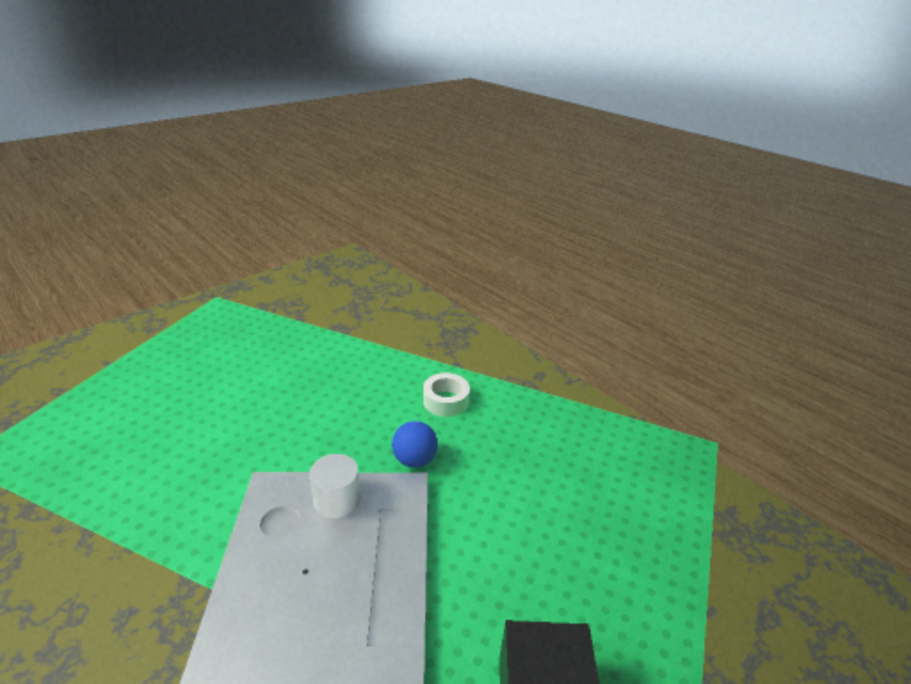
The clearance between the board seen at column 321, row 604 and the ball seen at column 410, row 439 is 6 mm.
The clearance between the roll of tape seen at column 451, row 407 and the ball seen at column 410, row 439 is 45 mm.
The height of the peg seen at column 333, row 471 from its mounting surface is 35 mm.
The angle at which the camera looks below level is 35 deg.
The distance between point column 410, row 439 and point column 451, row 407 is 87 mm.
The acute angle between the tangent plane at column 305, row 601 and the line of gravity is 90 deg.
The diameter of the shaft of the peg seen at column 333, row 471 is 39 mm.
